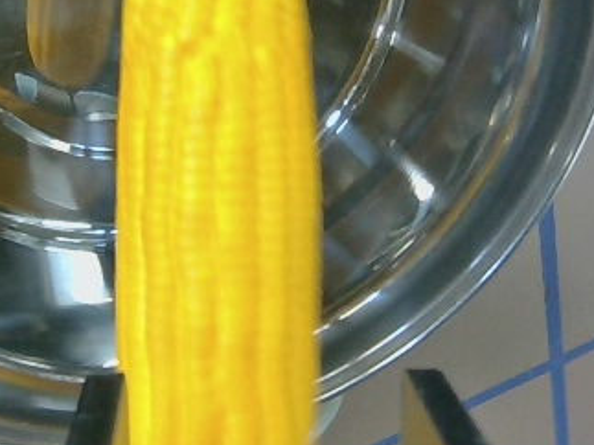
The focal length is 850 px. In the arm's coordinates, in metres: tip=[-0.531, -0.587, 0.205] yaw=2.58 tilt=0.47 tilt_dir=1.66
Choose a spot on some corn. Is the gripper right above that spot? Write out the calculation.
Corn: pixel (217, 155)
Where the gripper would land: (169, 231)
Gap right in the image ≈ 0.014 m
Gap up in the image ≈ 0.017 m
Image right, in the arm's axes = (cos(yaw), sin(yaw)) = (cos(2.58), sin(2.58)) = (-0.846, 0.533)
Image up, in the arm's axes = (-sin(yaw), cos(yaw)) = (-0.533, -0.846)
Move = gap right × image right + gap up × image up = 0.014 × (-0.846, 0.533) + 0.017 × (-0.533, -0.846) = (-0.021, -0.007) m
New position = tip + move = (-0.531, -0.587) + (-0.021, -0.007) = (-0.552, -0.594) m
Distance to move = √((-0.021)² + (-0.007)²) = 0.022 m
Lined up (within 0.02 m)? 0.022 ≥ 0.02, so no
